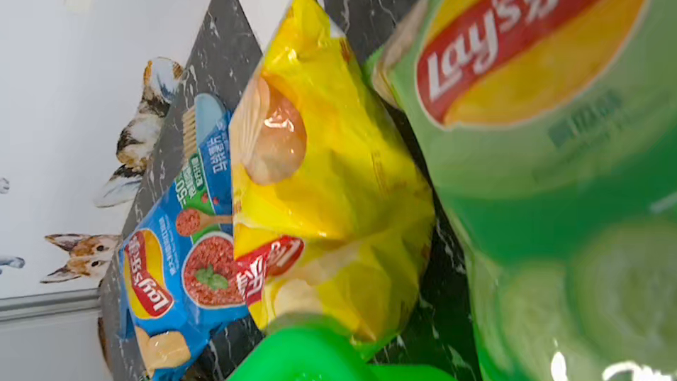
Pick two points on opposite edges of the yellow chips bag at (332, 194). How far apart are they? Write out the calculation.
Actual size ≈ 14.6 cm
Opposite edges: (326, 14), (337, 322)
Size in pixels = √((337 - 326)² + (322 - 14)²) = 308 px
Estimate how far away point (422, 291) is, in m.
0.288
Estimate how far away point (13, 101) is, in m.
0.570
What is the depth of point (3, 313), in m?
0.843
